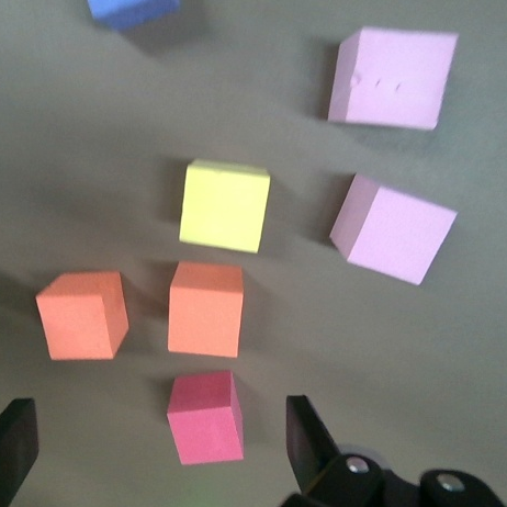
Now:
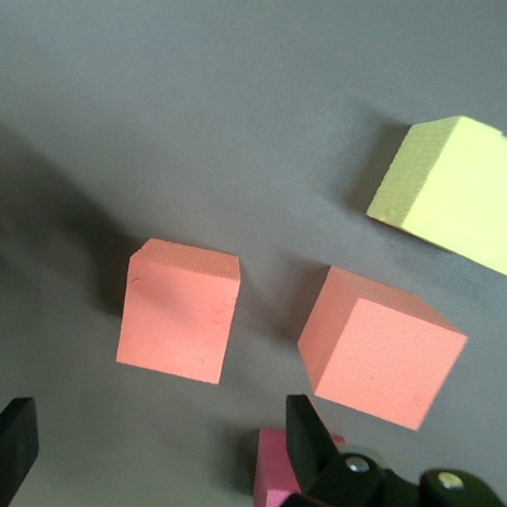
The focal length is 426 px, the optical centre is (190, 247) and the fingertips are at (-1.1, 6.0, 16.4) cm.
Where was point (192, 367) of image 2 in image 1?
[94, 351]
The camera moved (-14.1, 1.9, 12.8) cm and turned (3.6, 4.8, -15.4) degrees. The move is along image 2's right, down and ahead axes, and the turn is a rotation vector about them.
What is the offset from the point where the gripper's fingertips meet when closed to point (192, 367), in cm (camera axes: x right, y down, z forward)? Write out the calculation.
In image 1: (94, 351)
Lens distortion: small
With the camera's turn undone = (94, 351) rotated by (-3.6, -4.8, 15.4) degrees = (25, 347)
Parallax in x = 25 - 192 = -167 px
Pixels from centre = 25 - 190 = -165 px
Depth = (focal length × move right - pixels from centre × move ahead) / parallax = (426 × (-14.1) - (-165) × 12.8) / (-167) = (-6006.6 - (-2112)) / (-167) = -3894.6 / (-167) = 23.3 cm
Right of the camera = (x - centre x) × depth / focal length = (192 - 190) × 23.3 / 426 = 0.1 cm
Down from the camera = (y - centre y) × depth / focal length = (367 - 247) × 23.3 / 426 = 6.6 cm
Offset = (right, down, depth) - fingertips = (0.1, 6.6, 23.3) - (-1.1, 6.0, 16.4) = (1.2, 0.6, 6.9) cm
Would the fingertips close on that exact spot? no
